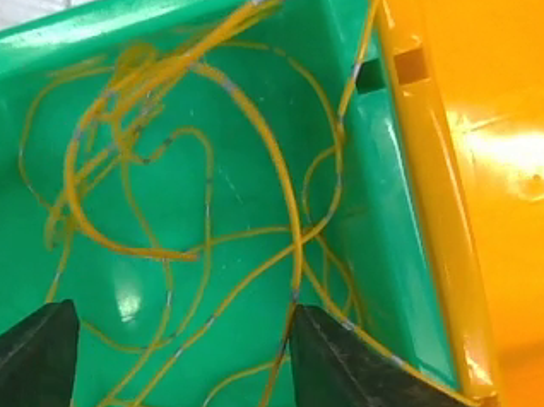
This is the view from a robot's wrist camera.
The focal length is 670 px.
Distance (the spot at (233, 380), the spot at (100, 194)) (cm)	8.5
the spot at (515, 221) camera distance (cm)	24.6
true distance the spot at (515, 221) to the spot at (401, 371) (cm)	16.0
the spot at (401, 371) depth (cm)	10.2
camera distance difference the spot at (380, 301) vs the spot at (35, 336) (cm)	6.7
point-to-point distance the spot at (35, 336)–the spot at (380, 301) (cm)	9.8
